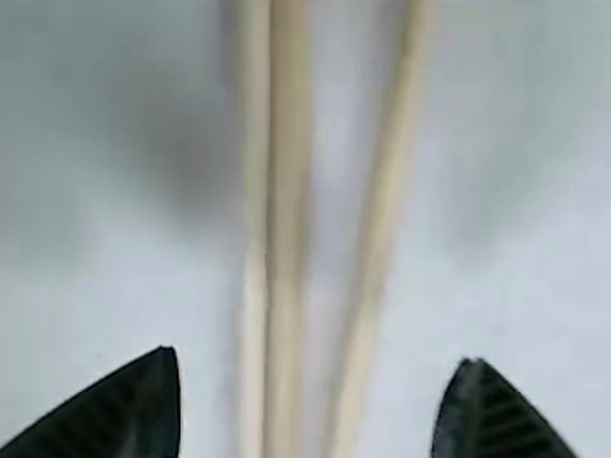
> Distance from camera: which is greater, the spot at pixel (250, 32) or the spot at pixel (394, 366)?
spot at pixel (394, 366)
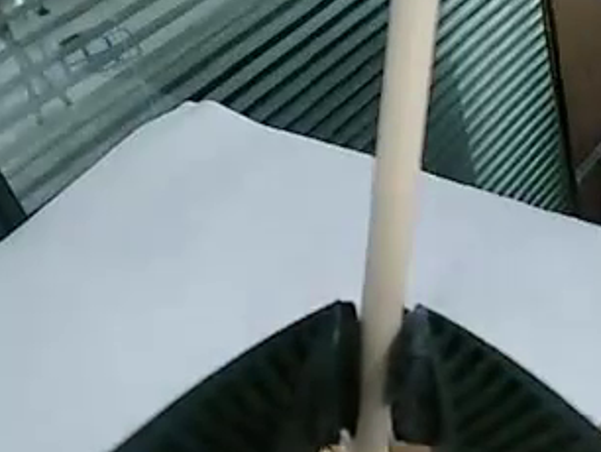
> Distance from camera: which is greater, the spot at pixel (246, 219) or the spot at pixel (590, 285)?
spot at pixel (246, 219)
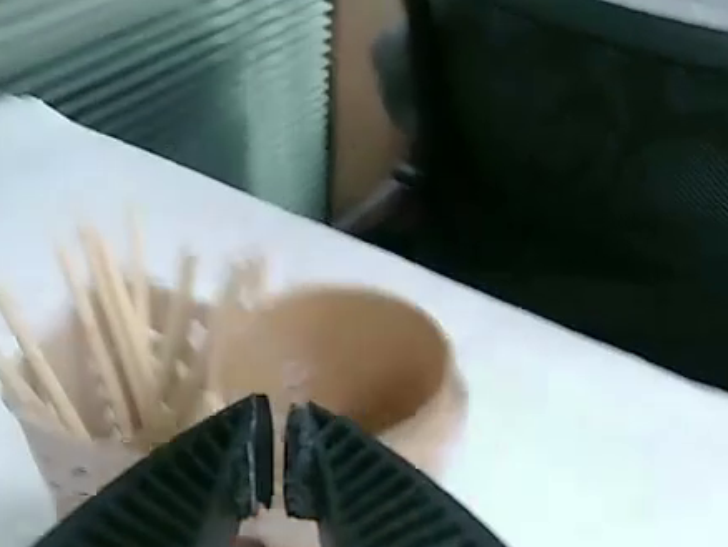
> Distance from camera: which is greater, the spot at pixel (216, 426) or the spot at pixel (499, 167)?
spot at pixel (499, 167)
